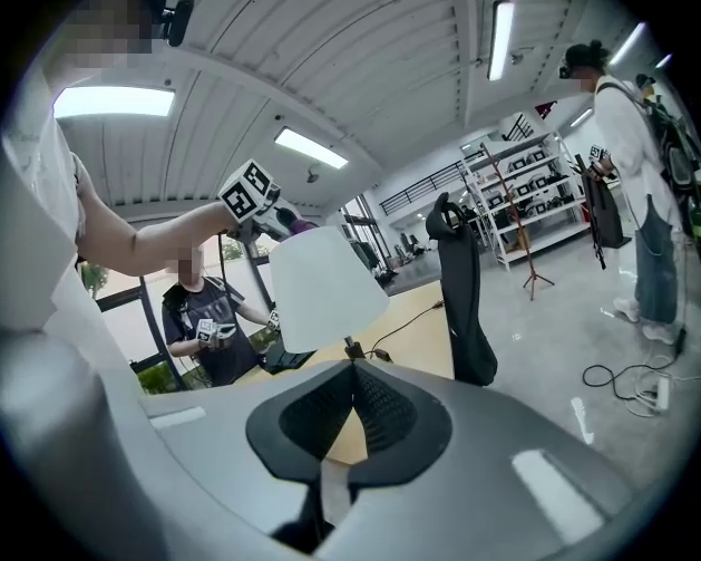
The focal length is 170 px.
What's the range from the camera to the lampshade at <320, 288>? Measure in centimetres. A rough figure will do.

Approximately 23 cm.

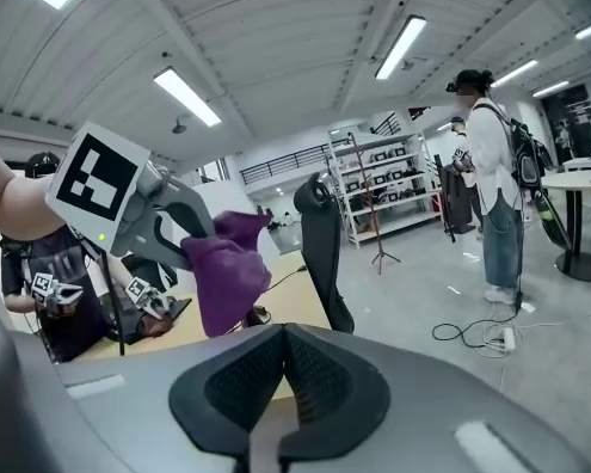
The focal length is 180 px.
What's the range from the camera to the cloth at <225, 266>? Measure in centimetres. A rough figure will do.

Approximately 19 cm.

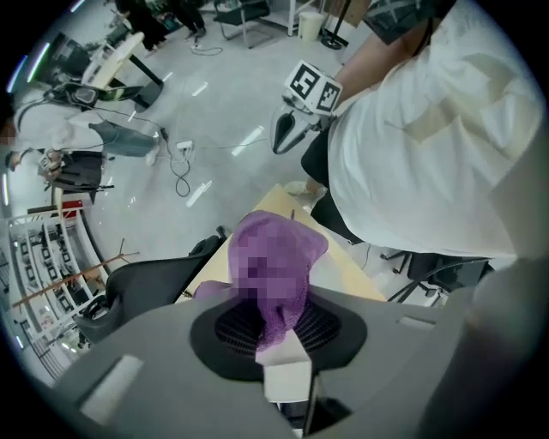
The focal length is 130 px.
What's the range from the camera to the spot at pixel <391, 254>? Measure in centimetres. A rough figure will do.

Approximately 115 cm.

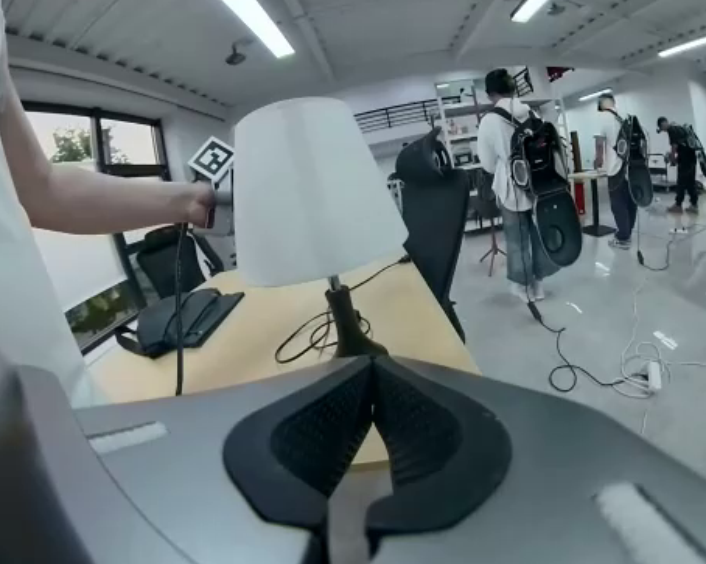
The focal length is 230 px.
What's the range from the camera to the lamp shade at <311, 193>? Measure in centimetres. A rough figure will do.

Approximately 19 cm.

